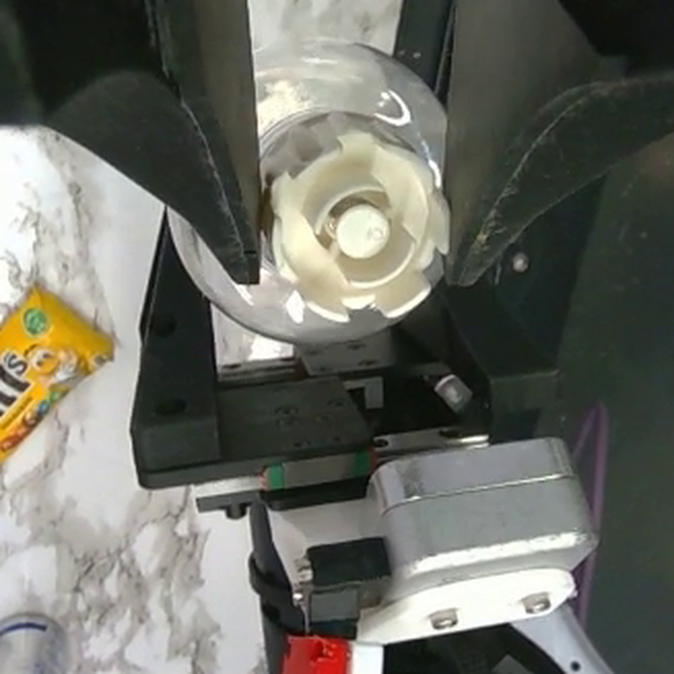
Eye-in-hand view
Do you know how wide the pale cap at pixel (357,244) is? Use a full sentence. The pale cap at pixel (357,244) has a width of 1.2 in.
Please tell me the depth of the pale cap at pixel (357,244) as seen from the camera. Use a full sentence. The pale cap at pixel (357,244) sits 5.3 in from the camera.
